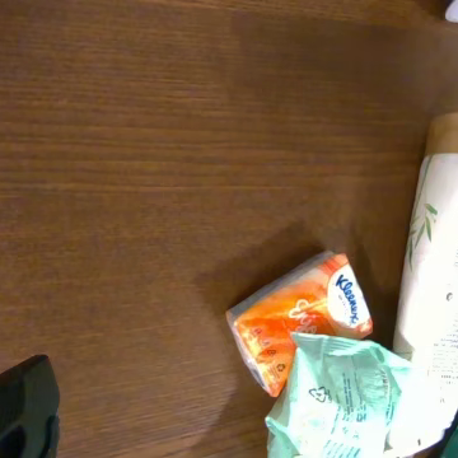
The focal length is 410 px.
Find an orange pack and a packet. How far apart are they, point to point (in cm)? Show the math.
Orange pack: pixel (311, 303), depth ≈ 22.6 cm
Packet: pixel (328, 420), depth ≈ 21.3 cm
Gap in the image plane ≈ 5.9 cm
Depth gap = 22.6 - 21.3 = 1.3 cm
Straight-line distance = √(gap in the image plane² + depth gap²) = √(5.9² + 1.3²) = 6.0 cm
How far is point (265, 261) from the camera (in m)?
0.248
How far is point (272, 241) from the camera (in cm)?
25.0
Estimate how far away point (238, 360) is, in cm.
24.3
